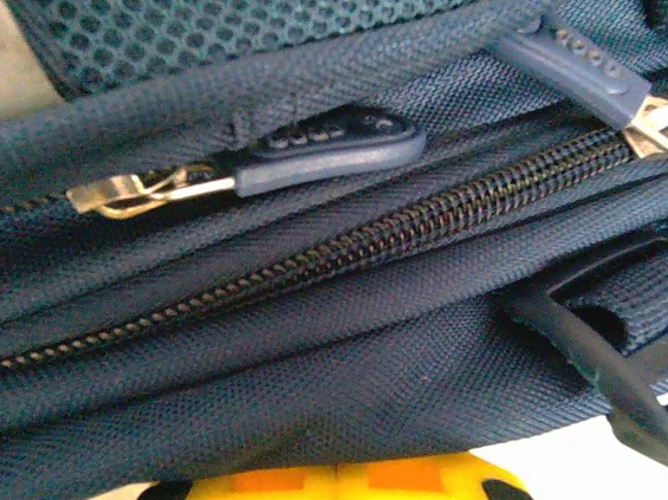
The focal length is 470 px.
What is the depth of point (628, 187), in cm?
7.6
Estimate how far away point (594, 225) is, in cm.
7.4
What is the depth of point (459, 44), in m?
0.061
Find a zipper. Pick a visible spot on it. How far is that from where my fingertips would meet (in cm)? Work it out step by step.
Where the fingertips would meet: at (336, 429), depth ~ 9.4 cm
Zipper: at (417, 228), depth ~ 6.8 cm
Forward = object depth - fingertip depth = 6.8 - 9.4 = -2.6 cm
Right of the fingertips ~ 1.2 cm
Down from the fingertips ~ -3.9 cm
Straight-line distance = sqrt(forward**2 + right**2 + down**2) = sqrt((-2.6)**2 + 1.2**2 + (-3.9)**2) = 4.8 cm
